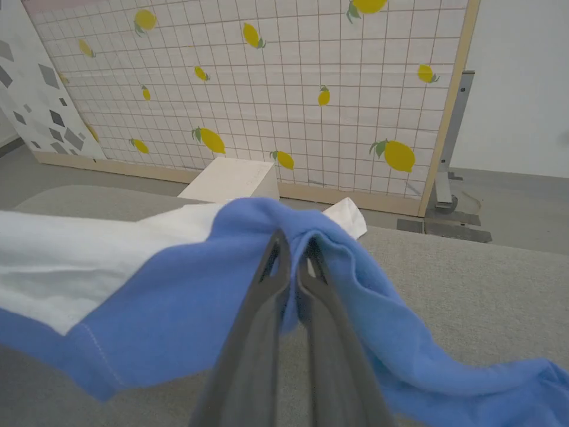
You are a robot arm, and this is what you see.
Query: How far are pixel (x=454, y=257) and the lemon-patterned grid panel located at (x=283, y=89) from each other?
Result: 61.3 cm
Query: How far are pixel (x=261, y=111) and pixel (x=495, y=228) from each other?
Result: 73.9 cm
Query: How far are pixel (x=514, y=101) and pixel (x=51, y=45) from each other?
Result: 141.0 cm
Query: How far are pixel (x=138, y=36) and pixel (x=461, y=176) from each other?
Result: 106.5 cm
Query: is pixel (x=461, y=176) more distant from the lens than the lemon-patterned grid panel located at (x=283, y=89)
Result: Yes
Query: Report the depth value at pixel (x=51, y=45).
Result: 92.9 cm
